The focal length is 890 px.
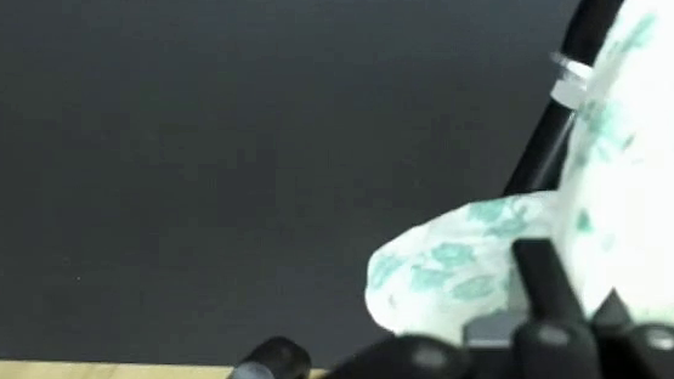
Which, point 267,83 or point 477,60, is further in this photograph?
point 267,83

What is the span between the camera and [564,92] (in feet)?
0.943

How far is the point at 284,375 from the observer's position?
34.0 cm

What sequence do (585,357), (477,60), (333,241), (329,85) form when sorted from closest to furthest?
(585,357) → (477,60) → (329,85) → (333,241)

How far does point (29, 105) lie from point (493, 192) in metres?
0.295

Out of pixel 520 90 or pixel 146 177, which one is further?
pixel 146 177

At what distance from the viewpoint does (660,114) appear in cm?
15.8

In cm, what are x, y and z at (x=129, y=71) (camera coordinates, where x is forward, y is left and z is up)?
(54.2, 12.3, 7.0)

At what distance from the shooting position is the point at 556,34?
1.493 ft

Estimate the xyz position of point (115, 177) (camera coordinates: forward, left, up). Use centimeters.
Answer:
(58.6, 14.2, 0.7)

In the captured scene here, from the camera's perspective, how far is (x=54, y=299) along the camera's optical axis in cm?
65.8

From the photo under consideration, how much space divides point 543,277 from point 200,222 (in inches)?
17.84

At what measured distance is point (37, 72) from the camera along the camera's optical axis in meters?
0.562

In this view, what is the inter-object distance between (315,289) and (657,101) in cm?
44.0

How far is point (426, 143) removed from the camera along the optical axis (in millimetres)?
508

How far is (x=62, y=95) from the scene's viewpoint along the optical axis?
565mm

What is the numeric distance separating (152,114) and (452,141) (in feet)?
0.608
